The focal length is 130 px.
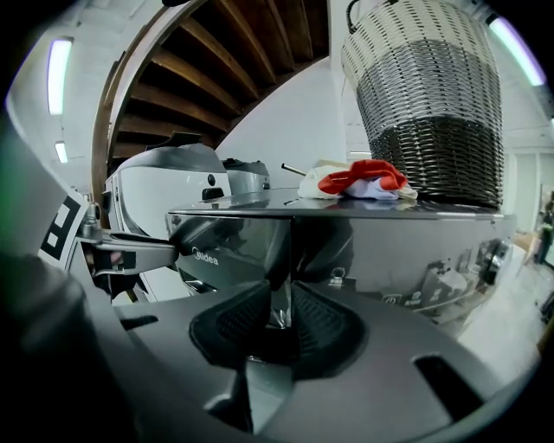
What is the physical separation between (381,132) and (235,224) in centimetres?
33.7

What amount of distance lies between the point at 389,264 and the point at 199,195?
1.887 feet

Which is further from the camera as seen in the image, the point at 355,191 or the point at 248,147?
the point at 248,147

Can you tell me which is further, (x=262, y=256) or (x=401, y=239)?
(x=262, y=256)

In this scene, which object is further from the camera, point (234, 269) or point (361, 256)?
point (234, 269)

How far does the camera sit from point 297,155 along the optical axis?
146.9 cm

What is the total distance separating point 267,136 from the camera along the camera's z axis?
1442 millimetres

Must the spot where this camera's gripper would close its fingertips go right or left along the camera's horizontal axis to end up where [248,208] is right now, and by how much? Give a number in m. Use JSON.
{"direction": "left", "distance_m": 0.023}

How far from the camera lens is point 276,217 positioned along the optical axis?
10.5cm

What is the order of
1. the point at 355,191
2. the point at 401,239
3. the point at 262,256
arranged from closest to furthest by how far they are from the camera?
the point at 401,239 < the point at 262,256 < the point at 355,191

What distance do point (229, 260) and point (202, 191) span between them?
18.61 inches

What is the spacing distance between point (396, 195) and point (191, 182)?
57.2 centimetres

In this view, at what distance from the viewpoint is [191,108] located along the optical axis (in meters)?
0.878

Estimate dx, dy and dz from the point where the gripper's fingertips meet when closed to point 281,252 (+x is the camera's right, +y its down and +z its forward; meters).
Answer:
(0.007, -0.022, 0.002)

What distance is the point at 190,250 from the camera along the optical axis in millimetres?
141

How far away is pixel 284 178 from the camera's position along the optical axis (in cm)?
157.6

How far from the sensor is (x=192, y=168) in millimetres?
430

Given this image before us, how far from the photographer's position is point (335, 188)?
0.127 meters

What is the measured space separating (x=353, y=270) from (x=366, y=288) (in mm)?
22

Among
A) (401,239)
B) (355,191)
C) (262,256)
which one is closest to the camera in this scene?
(401,239)

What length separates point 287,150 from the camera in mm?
1465

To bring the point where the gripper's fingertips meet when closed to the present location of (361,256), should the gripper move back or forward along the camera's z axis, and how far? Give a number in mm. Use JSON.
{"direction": "back", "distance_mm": 22}

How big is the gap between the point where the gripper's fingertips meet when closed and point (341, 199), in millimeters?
101

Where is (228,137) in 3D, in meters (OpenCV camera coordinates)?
(-0.707, -1.043, 1.500)

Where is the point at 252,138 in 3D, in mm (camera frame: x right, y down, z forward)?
(-376, -967, 1474)

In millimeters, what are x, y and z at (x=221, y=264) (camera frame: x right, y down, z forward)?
(-65, 52, 126)

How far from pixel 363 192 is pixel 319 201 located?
0.051 meters
